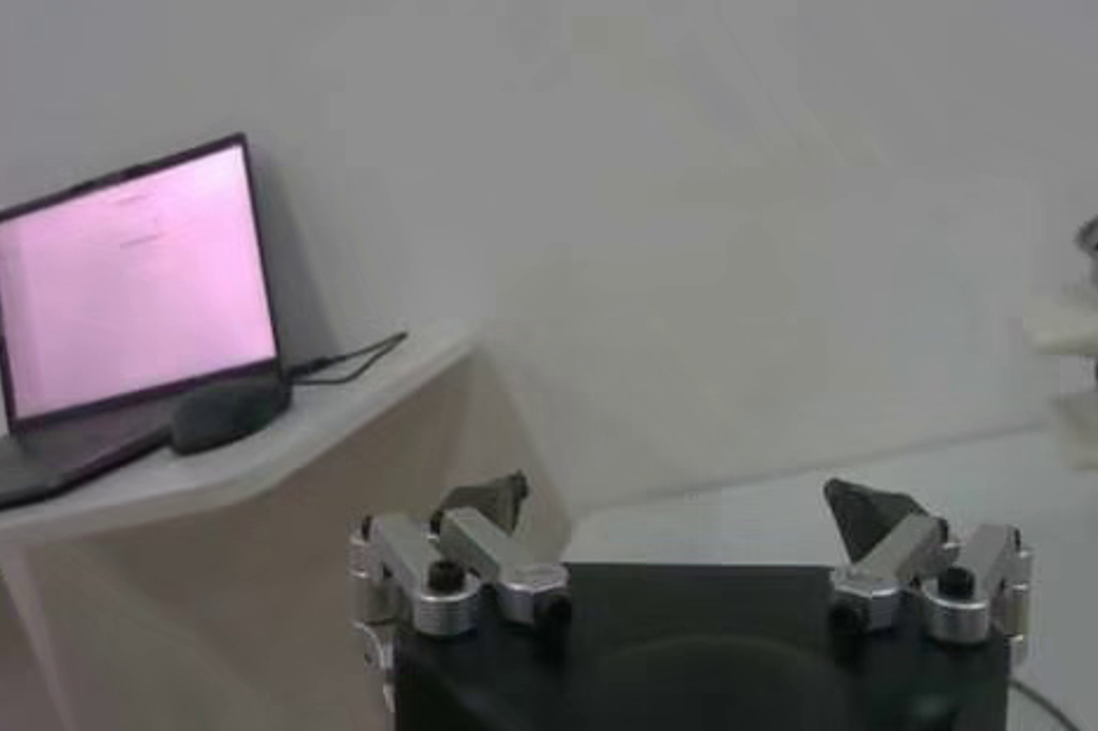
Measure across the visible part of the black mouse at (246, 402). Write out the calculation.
Actual span ≈ 9.4 cm
Endpoints: (172, 432), (288, 386)
Span in pixels = √((288 − 172)² + (432 − 386)²) = 125 px
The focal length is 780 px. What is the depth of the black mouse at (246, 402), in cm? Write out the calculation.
Distance from the camera = focal length × actual span ÷ span in pixels = 780 × 9.4 ÷ 125 = 58.7 cm
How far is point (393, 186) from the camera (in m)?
0.765
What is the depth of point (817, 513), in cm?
65.4
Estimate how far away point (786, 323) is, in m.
0.716
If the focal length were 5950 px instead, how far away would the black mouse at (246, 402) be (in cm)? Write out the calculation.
Distance from the camera = focal length × actual span ÷ span in pixels = 5950 × 9.4 ÷ 125 = 447.4 cm
